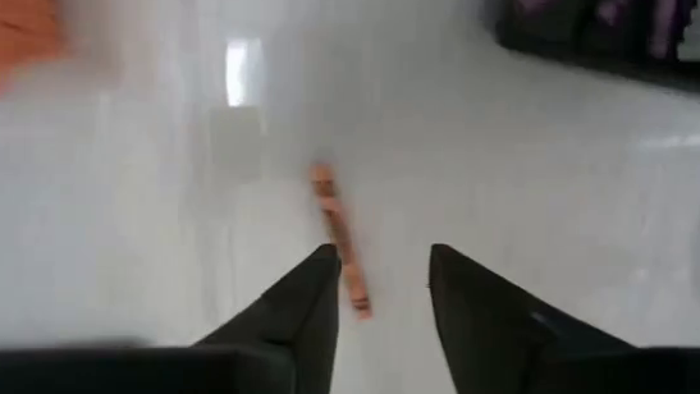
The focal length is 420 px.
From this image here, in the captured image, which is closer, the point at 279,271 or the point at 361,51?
the point at 361,51

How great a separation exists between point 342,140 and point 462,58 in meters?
0.061

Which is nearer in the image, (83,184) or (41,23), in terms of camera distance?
(41,23)

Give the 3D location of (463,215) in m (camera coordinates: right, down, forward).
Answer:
(0.053, 0.009, 0.193)

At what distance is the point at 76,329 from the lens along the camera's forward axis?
0.189 meters

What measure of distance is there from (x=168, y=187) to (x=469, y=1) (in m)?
0.148

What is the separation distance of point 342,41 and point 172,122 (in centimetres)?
7.8

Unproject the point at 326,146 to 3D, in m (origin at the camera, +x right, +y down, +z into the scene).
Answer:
(-0.010, -0.022, 0.178)

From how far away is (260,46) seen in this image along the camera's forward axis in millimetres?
166

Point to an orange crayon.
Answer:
(339, 237)

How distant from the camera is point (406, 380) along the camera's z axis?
8.39 inches

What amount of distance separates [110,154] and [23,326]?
0.094 metres

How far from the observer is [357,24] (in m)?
0.167

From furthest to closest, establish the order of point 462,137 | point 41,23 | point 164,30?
point 462,137 → point 164,30 → point 41,23

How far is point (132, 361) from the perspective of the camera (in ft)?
0.116

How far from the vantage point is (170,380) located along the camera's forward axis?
0.118 feet

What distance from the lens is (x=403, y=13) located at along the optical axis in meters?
0.167

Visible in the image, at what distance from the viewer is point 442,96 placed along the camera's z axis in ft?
0.583
